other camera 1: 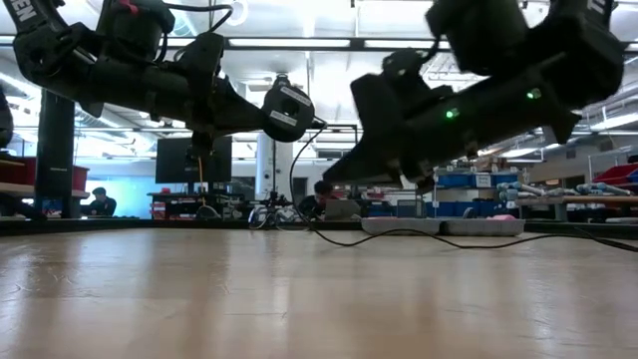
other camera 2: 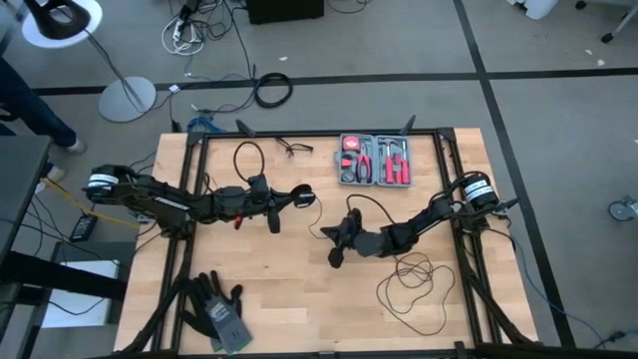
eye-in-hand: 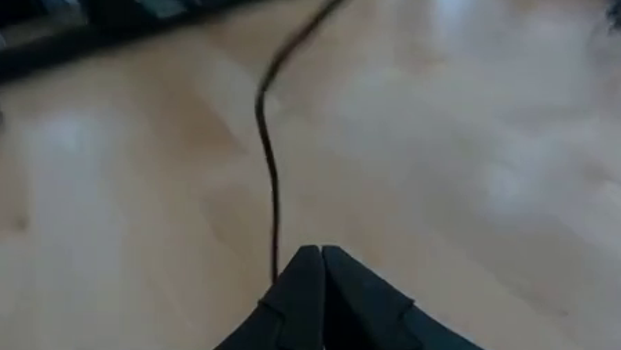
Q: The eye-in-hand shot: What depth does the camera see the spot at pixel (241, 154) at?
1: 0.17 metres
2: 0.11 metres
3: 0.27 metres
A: 3: 0.27 metres
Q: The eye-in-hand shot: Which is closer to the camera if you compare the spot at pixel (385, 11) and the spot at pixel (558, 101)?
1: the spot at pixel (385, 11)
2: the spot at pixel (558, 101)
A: 2: the spot at pixel (558, 101)
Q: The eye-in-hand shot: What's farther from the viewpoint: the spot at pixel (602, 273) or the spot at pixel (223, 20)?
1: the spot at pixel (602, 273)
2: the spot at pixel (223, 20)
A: 2: the spot at pixel (223, 20)
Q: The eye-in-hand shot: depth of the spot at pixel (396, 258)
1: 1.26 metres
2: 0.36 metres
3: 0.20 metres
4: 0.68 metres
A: 3: 0.20 metres
